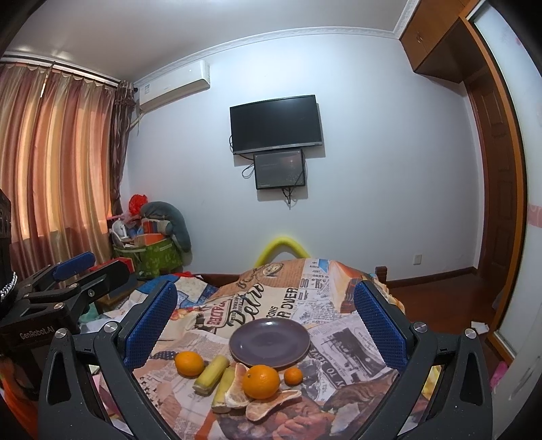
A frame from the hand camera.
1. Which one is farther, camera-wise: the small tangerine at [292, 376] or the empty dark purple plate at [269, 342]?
the empty dark purple plate
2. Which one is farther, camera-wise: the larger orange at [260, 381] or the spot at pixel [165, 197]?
the spot at pixel [165, 197]
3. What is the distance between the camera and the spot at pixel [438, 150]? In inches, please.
about 52.1 in
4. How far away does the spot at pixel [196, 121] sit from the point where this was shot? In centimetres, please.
about 174.7 cm
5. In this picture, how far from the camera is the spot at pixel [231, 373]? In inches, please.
about 12.8 in
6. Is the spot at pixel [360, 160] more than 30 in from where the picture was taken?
yes
